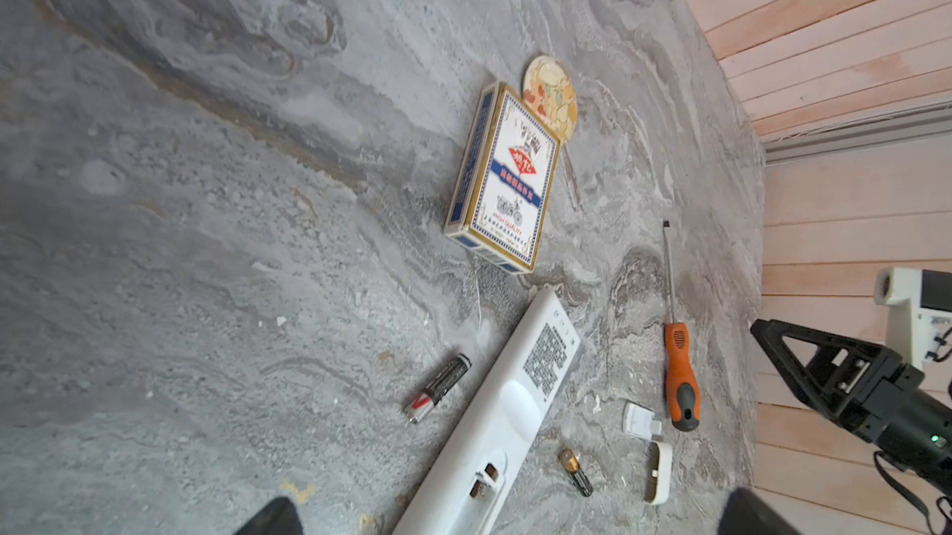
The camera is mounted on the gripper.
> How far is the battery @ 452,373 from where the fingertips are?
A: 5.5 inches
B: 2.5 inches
A
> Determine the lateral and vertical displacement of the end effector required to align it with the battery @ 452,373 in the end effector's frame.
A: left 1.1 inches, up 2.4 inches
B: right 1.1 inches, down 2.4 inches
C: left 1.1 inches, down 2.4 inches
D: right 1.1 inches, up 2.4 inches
C
